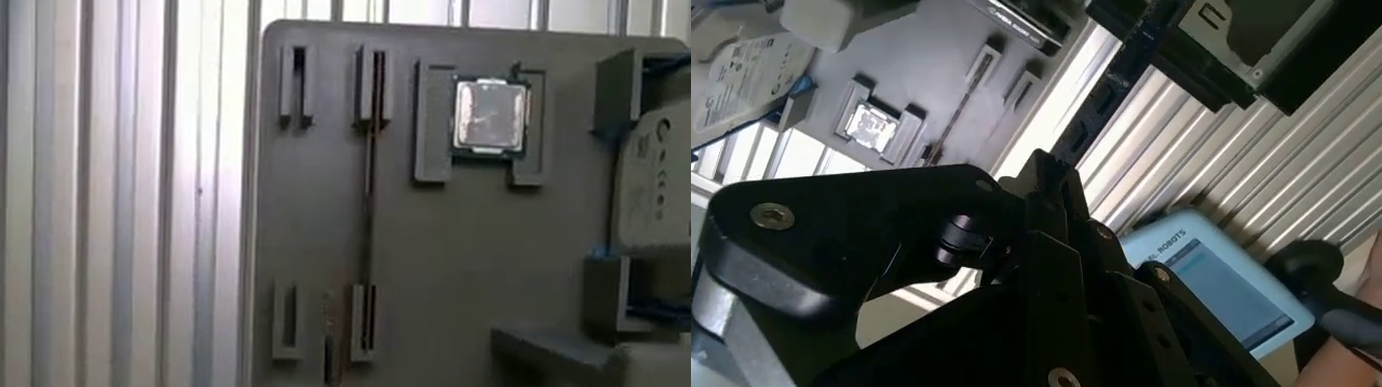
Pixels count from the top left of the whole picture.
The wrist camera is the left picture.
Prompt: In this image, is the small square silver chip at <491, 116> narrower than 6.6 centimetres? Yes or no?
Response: yes

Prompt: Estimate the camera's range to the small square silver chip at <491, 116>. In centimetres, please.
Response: Approximately 35.4 centimetres.

